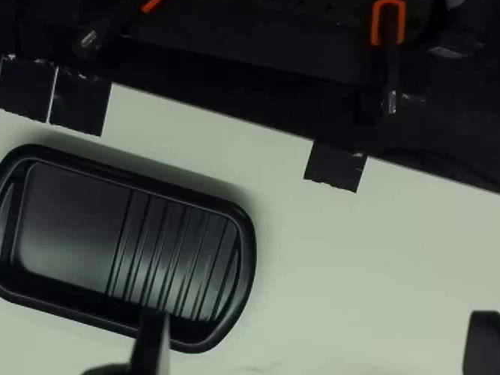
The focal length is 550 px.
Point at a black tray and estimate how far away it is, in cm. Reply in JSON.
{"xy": [109, 243], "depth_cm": 53.3}
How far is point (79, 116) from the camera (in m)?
0.509
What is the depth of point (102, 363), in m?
0.572
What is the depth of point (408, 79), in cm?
51.2
